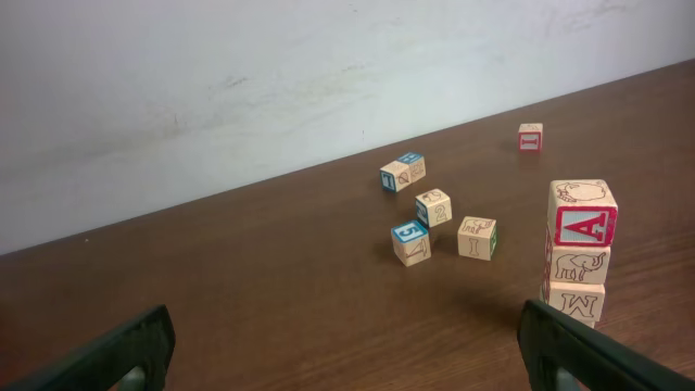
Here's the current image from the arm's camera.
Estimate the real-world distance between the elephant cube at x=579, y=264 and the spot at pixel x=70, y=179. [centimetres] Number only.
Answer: 70.3
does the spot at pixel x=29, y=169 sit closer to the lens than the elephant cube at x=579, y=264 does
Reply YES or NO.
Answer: NO
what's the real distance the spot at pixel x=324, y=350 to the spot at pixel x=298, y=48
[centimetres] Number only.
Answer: 44.9
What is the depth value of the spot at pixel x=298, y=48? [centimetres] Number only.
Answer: 55.4
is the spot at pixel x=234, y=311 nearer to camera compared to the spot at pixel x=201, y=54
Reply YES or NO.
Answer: YES
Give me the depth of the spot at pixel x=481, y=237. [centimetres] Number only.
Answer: 33.3
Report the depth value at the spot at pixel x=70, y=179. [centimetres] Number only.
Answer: 57.4
